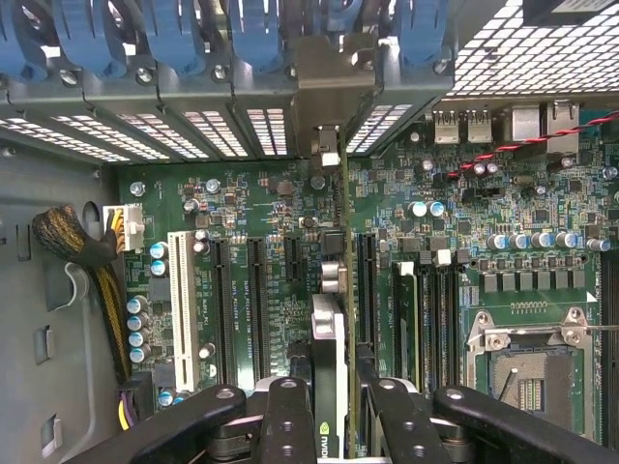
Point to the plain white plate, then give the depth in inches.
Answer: I can't spot any plain white plate.
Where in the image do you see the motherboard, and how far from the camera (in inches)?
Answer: (270, 289), 8 in
